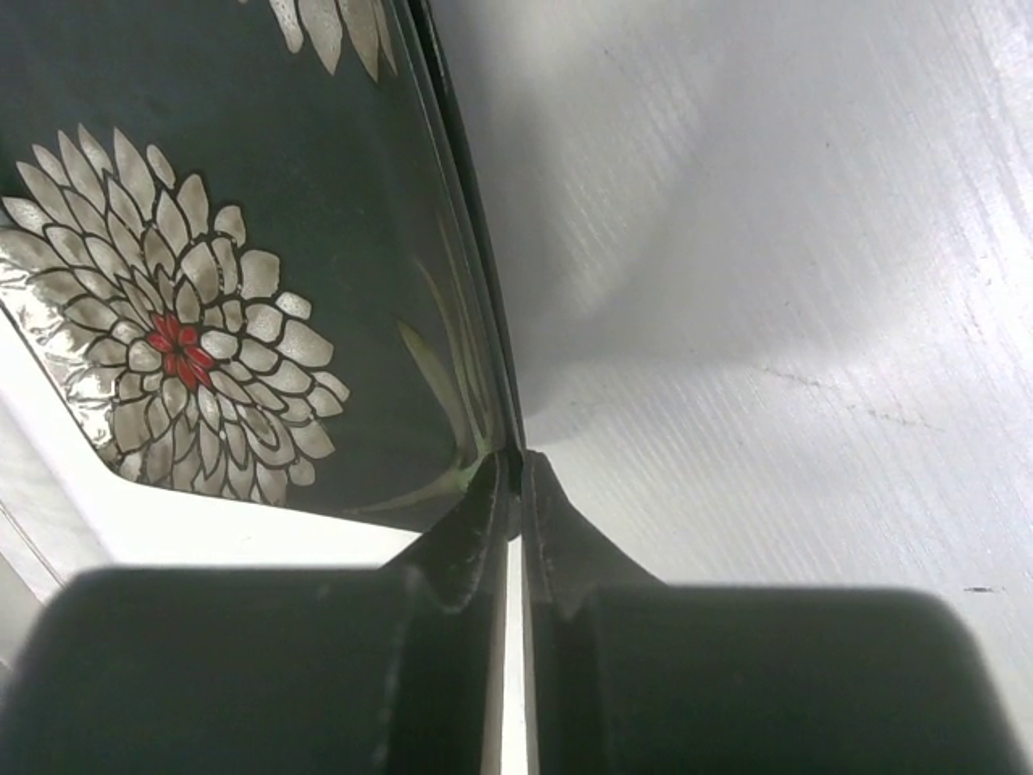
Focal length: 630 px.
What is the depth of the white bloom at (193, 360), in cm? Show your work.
True span ≈ 13.5 cm
Edge pixels: (60, 154), (283, 500)
Span in the image = √((283 − 60)² + (500 − 154)²) = 412 px
Distance = focal length × true span ÷ span in the image = 630 × 13.5 ÷ 412 = 20.6 cm
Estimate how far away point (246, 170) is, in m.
0.172
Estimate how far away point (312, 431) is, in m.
0.215
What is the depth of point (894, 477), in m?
0.146
